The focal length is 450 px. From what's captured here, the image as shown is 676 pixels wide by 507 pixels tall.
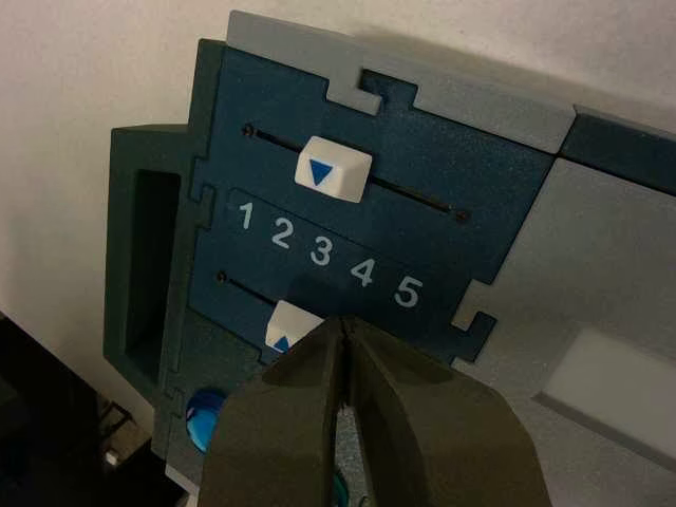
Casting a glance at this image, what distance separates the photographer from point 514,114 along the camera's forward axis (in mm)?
110

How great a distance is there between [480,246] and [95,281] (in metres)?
0.319

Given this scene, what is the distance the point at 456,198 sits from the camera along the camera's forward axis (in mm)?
122

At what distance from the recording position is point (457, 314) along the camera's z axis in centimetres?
13.2

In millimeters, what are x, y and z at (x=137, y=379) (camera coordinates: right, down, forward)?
(-97, 61, 211)

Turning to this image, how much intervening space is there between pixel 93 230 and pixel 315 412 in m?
0.309

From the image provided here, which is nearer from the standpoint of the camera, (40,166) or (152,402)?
(152,402)

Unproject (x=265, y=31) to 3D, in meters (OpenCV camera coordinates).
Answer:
(-0.021, -0.065, 0.129)

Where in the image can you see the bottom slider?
(293, 326)

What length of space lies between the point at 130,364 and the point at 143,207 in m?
0.082

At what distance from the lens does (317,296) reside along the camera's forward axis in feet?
0.495

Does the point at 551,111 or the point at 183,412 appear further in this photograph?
the point at 183,412

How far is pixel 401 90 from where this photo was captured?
11.9 centimetres

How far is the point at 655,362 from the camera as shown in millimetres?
115

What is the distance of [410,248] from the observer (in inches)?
5.19

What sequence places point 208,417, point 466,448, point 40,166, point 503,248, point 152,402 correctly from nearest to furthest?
point 466,448
point 503,248
point 208,417
point 152,402
point 40,166

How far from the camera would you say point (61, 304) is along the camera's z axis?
377 millimetres

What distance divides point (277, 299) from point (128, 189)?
76 millimetres
